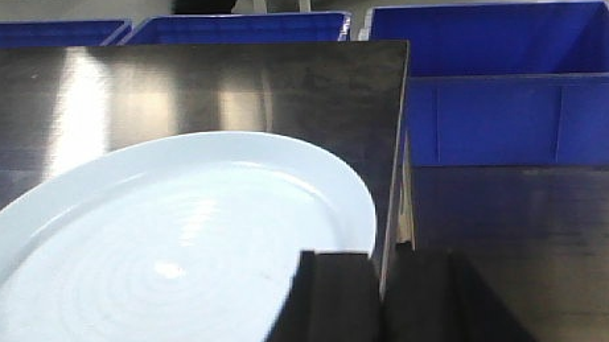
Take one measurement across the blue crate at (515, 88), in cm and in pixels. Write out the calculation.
Actual size ~ 29.5 cm
Edge pixels: (514, 4), (516, 164)
Apparent size = sqrt((516 - 514)**2 + (164 - 4)**2) = 160 px
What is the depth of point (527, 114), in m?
1.067
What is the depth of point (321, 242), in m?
0.311
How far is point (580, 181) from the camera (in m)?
1.069
